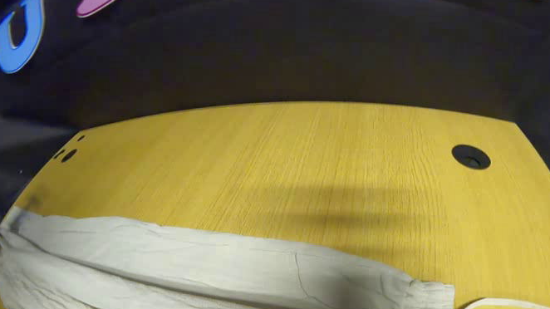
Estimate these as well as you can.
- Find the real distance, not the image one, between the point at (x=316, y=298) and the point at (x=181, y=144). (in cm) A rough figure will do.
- Approximately 35 centimeters.
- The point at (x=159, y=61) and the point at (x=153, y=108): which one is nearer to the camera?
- The point at (x=159, y=61).
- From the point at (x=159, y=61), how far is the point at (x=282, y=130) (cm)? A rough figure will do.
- Approximately 25 centimeters.
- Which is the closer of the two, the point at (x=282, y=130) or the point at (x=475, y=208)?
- The point at (x=475, y=208).
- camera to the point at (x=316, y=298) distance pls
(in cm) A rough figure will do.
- Approximately 15 centimeters.
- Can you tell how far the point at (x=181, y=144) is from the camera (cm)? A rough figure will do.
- Approximately 42 centimeters.
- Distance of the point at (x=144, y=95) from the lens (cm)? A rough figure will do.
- Approximately 47 centimeters.
